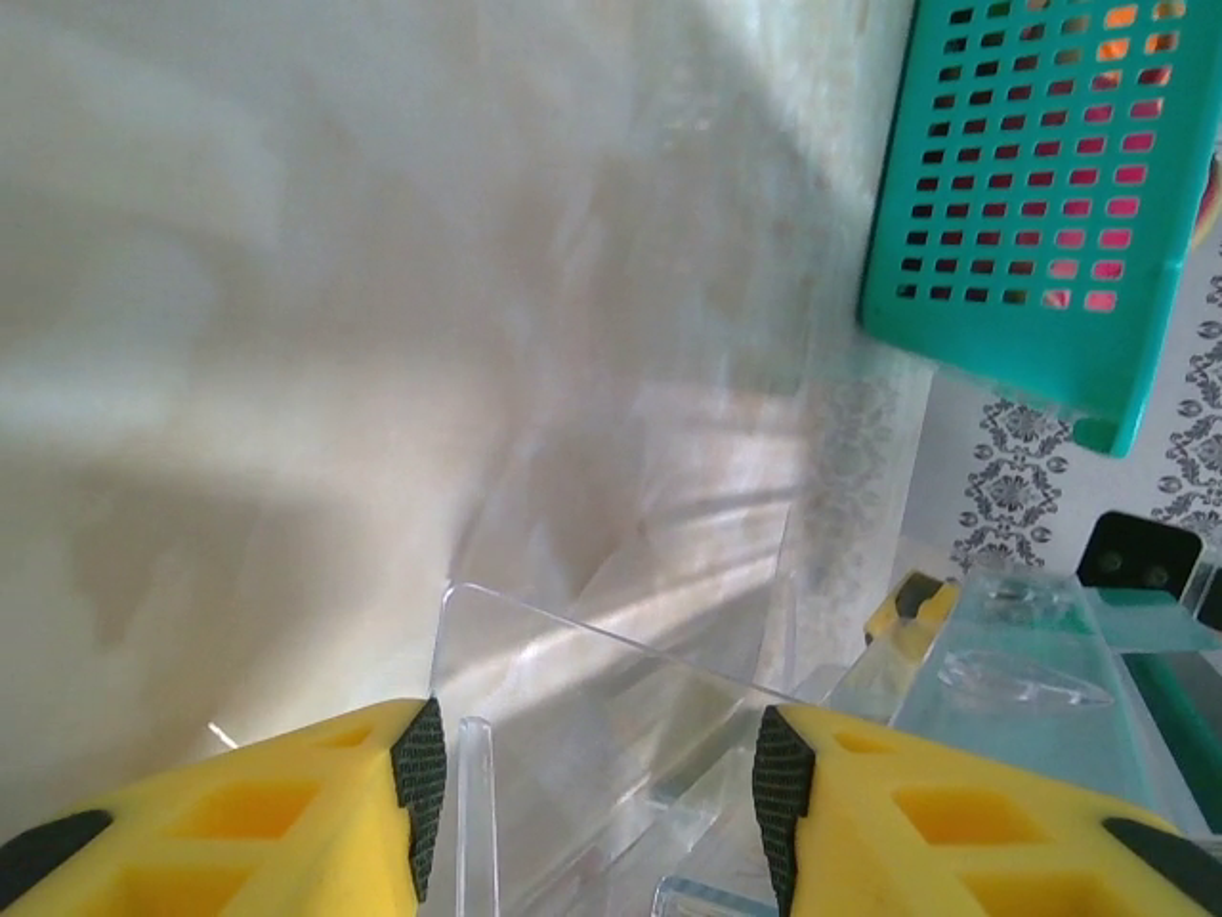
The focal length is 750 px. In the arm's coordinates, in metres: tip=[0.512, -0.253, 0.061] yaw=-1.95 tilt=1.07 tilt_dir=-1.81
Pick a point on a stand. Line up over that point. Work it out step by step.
Stand: pixel (611, 707)
Spot straight below the gripper: (377, 653)
Gap right in the picture: about 0.072 m
Gap up in the picture: about -0.055 m
Picture right, in the arm's axes = (cos(yaw), sin(yaw)) = (cos(-1.95), sin(-1.95)) = (-0.370, -0.929)
Picture up, in the arm's axes = (-sin(yaw), cos(yaw)) = (0.929, -0.370)
Move = gap right * picture right + gap up * picture up = 0.072 * (-0.370, -0.929) + (-0.055) * (0.929, -0.370) = (-0.078, -0.047) m
Goal = tip + move = (0.512, -0.253) + (-0.078, -0.047) = (0.434, -0.300) m
Distance to move = sqrt((-0.078)^2 + (-0.047)^2) = 0.091 m
Already lined up (within 0.02 m)? 0.091 >= 0.02, so no
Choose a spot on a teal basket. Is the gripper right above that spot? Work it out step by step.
Teal basket: pixel (1032, 191)
Spot straight below the gripper: (377, 653)
Gap right in the picture: about 0.261 m
Gap up in the picture: about 0.069 m
Picture right, in the arm's axes = (cos(yaw), sin(yaw)) = (cos(-1.95), sin(-1.95)) = (-0.370, -0.929)
Picture up, in the arm's axes = (-sin(yaw), cos(yaw)) = (0.929, -0.370)
Move = gap right * picture right + gap up * picture up = 0.261 * (-0.370, -0.929) + 0.069 * (0.929, -0.370) = (-0.032, -0.268) m
Goal = tip + move = (0.512, -0.253) + (-0.032, -0.268) = (0.480, -0.521) m
Distance to move = sqrt((-0.032)^2 + (-0.268)^2) = 0.270 m
Lined up (within 0.02 m)? 0.270 >= 0.02, so no
